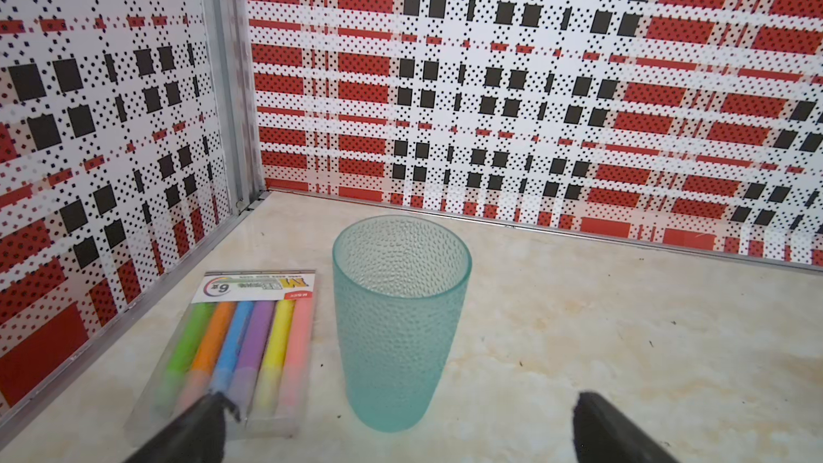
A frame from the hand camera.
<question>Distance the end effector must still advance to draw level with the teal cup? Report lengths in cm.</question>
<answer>7.6 cm</answer>
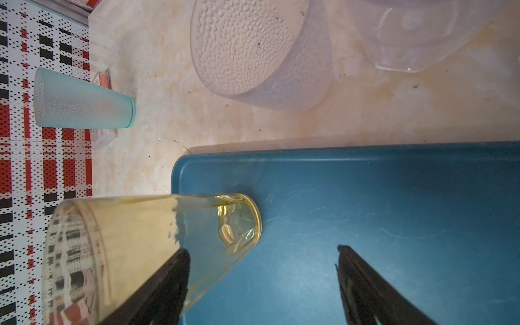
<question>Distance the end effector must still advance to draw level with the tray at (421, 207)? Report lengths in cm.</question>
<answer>4.0 cm</answer>
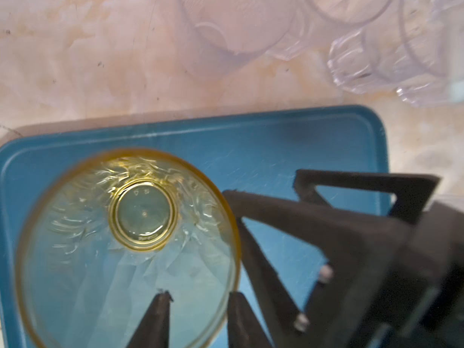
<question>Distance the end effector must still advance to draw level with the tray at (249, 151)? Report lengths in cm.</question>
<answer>17.0 cm</answer>
